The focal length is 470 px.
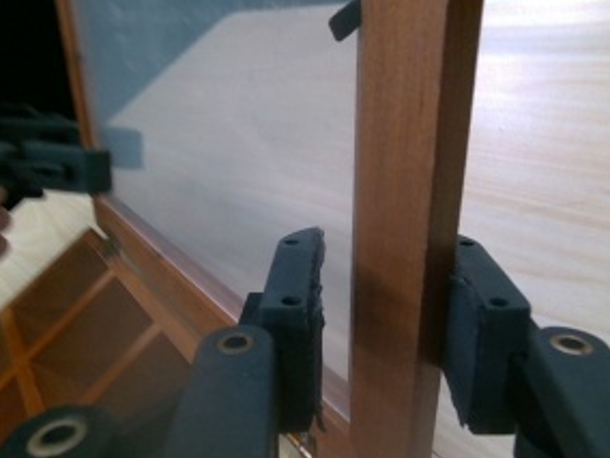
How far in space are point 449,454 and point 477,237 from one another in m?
0.100

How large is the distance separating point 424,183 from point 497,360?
30mm

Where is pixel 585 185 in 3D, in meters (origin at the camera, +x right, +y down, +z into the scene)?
(0.131, -0.020, 0.210)

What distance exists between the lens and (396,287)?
3.11 inches

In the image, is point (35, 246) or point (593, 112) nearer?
point (593, 112)

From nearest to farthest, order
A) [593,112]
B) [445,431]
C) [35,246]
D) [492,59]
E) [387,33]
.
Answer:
[387,33] → [445,431] → [593,112] → [492,59] → [35,246]

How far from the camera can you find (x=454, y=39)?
0.065 meters

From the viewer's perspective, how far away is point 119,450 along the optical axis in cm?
5.6

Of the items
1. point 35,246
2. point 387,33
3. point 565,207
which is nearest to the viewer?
point 387,33

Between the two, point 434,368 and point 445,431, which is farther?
point 445,431

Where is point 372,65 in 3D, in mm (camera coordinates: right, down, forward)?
(11, -26, 73)

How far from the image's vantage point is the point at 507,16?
0.325m

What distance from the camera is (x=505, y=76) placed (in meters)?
0.285

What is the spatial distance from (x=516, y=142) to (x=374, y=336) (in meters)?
0.201

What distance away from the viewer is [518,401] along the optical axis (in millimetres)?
69

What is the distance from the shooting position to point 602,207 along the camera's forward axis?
0.653 feet

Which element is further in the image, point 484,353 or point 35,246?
point 35,246

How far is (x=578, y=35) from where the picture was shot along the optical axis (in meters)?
0.277

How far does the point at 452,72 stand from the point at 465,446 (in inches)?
5.76

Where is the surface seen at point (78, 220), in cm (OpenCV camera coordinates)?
(-20.0, -0.7, 42.5)

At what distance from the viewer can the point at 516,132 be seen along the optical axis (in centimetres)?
25.1

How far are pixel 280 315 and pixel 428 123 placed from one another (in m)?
0.037

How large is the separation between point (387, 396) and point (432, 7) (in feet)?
0.215
